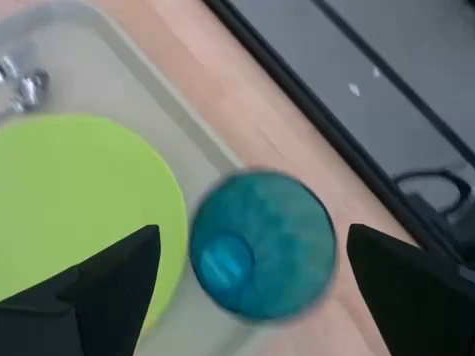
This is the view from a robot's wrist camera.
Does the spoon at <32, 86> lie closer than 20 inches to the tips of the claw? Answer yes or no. yes
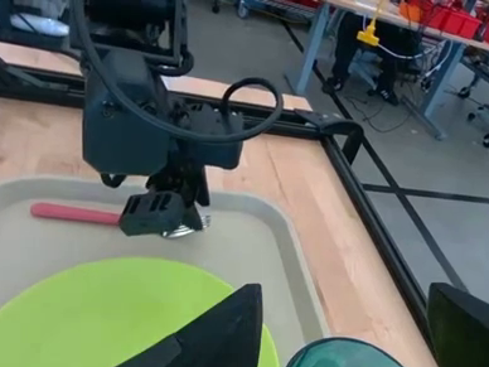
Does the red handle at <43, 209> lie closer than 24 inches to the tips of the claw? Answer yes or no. yes
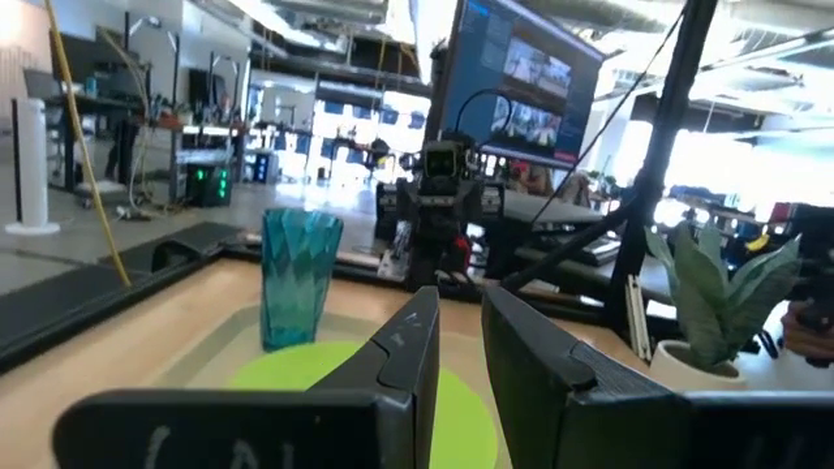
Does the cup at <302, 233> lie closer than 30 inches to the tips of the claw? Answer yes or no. yes
